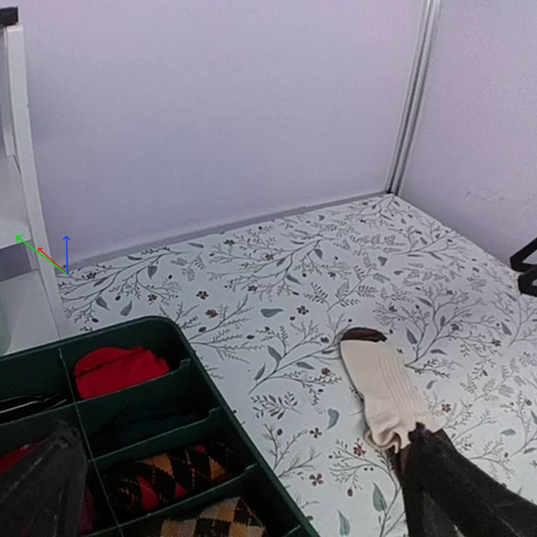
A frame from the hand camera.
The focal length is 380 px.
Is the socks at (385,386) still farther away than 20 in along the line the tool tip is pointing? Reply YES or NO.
NO
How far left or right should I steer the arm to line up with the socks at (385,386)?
right: 6.6 in
